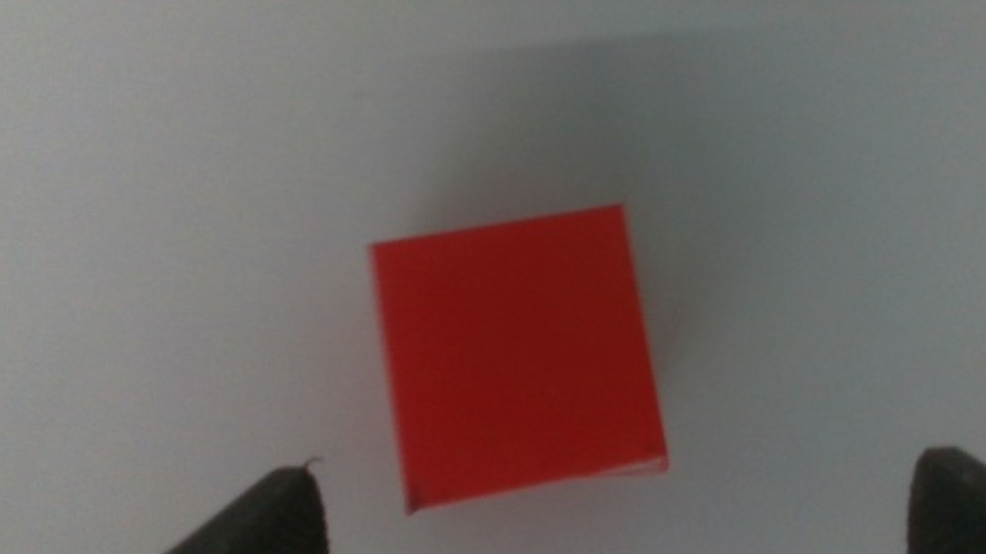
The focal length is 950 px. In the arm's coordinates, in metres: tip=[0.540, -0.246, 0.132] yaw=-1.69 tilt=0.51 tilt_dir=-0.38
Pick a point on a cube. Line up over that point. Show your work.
Cube: at (519, 359)
Going straight down, the gripper lands at: (573, 475)
Offset right in the image ≈ -0.010 m
Offset up in the image ≈ 0.022 m
Image right, in the arm's axes = (cos(yaw), sin(yaw)) = (cos(-1.69), sin(-1.69)) = (-0.119, -0.993)
Image up, in the arm's axes = (-sin(yaw), cos(yaw)) = (0.993, -0.119)
Move = offset right * image right + offset up * image up = -0.010 * (-0.119, -0.993) + 0.022 * (0.993, -0.119) = (0.023, 0.007) m
New position = tip + move = (0.540, -0.246) + (0.023, 0.007) = (0.563, -0.239) m
Length of the move = sqrt(0.023^2 + 0.007^2) = 0.024 m
Lined up to begin with (within 0.02 m)? 0.024 >= 0.02, so no
